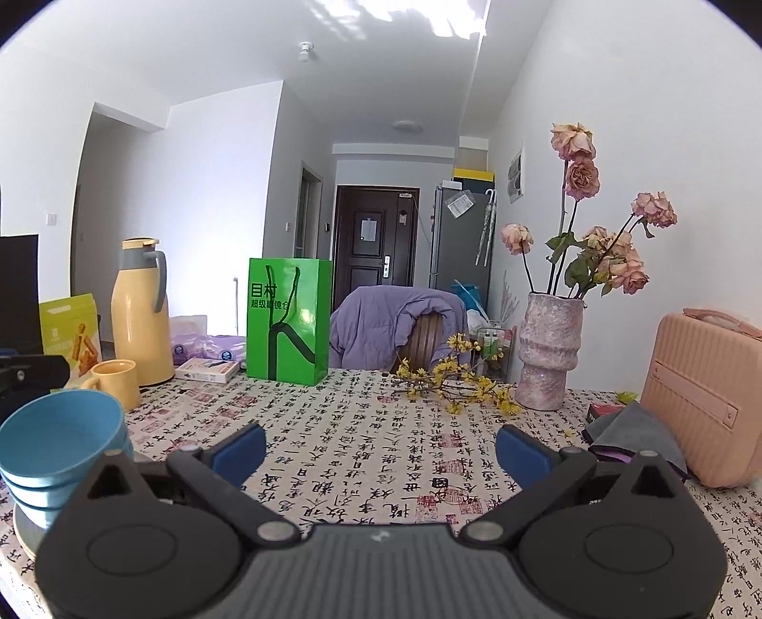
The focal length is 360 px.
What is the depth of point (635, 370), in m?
0.813
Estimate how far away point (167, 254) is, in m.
2.894
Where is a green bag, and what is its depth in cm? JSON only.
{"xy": [288, 320], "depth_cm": 73.3}
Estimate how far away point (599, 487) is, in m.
0.072
